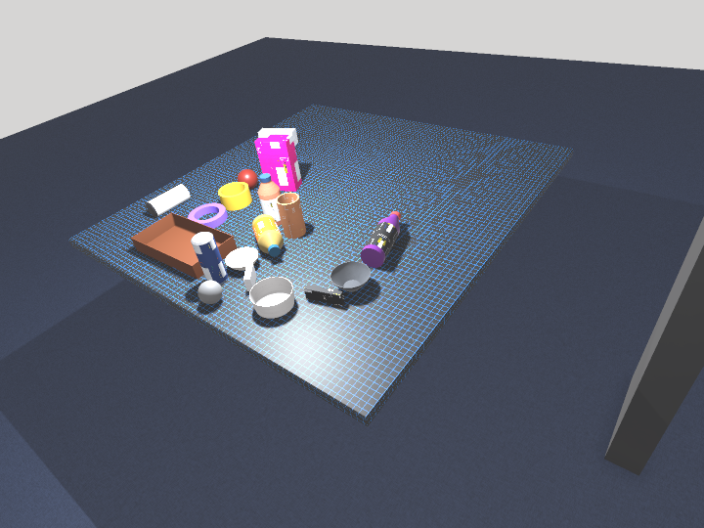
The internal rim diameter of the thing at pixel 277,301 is 10 cm.
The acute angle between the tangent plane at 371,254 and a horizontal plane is 89°.
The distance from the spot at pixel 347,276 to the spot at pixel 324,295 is 9 cm.
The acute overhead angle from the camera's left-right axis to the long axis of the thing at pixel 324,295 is 22°.
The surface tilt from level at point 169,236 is 1°.
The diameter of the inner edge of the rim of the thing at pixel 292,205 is 6 cm.
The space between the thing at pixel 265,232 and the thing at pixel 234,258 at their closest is 1 cm.
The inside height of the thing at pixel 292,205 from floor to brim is 11 cm.
